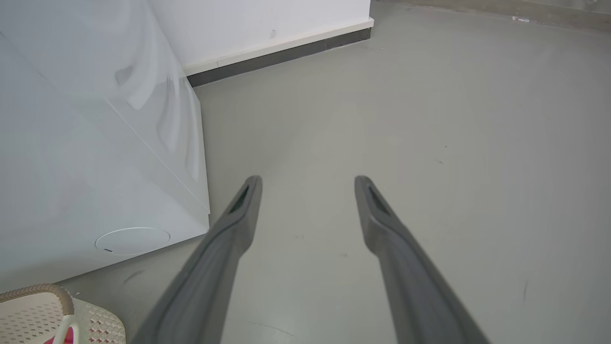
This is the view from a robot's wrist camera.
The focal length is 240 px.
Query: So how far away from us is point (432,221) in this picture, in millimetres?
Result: It's 482 millimetres away.
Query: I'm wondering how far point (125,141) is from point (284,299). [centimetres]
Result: About 35.6 centimetres.
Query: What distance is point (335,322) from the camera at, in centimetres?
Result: It's roughly 39.7 centimetres from the lens.
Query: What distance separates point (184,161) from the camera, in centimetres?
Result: Roughly 46.0 centimetres.
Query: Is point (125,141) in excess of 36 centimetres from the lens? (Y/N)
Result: N
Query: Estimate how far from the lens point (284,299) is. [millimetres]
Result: Looks like 425 millimetres.
